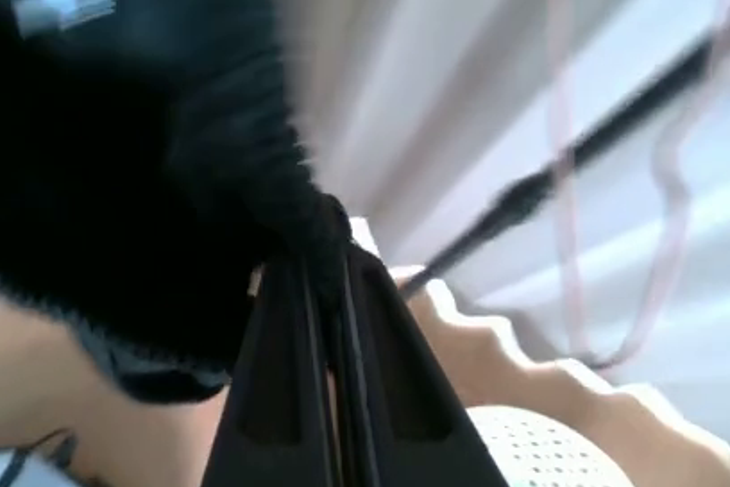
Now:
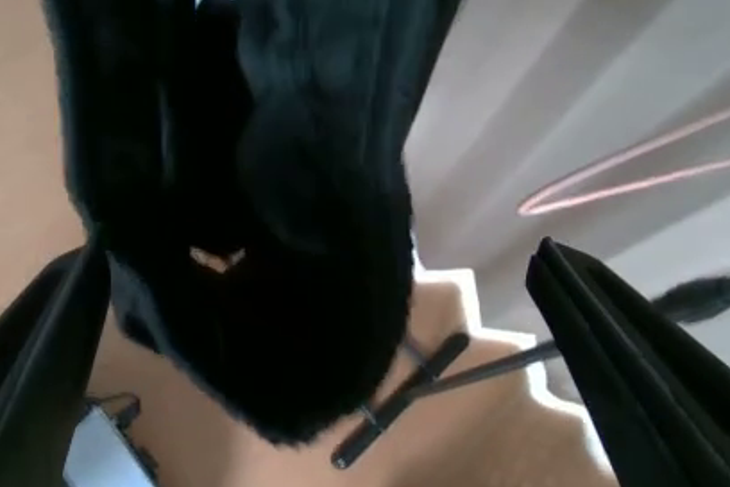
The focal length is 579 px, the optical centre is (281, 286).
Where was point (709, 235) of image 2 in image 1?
[540, 130]
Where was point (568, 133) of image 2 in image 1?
[397, 67]
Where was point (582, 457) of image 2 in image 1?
[504, 355]
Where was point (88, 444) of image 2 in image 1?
out of view
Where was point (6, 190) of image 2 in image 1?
out of view
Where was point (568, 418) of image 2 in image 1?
[483, 323]
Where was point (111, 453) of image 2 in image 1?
out of view
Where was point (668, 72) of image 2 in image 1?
out of view
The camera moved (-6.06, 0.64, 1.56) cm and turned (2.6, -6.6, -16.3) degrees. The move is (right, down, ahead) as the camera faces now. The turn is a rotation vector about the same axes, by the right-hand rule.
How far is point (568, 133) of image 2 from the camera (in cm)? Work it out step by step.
Match in image 1: (397, 67)
Lens distortion: small
Corrected for the turn = (397, 67) rotated by (-2.6, 6.6, 16.3) degrees = (520, 140)
Disparity in x = 520 - 568 = -48 px
Pixels from centre = 520 - 281 = 239 px
Depth = (focal length * move right - pixels from centre * move ahead) / disparity = (579 * (-6.06) - 239 * 1.56) / (-48) = (-3508.74 - 372.84) / (-48) = -3881.58 / (-48) = 80.9 cm
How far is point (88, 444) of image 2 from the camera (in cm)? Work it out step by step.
Match in image 1: out of view, so can't triangulate
Depth: about 87.2 cm
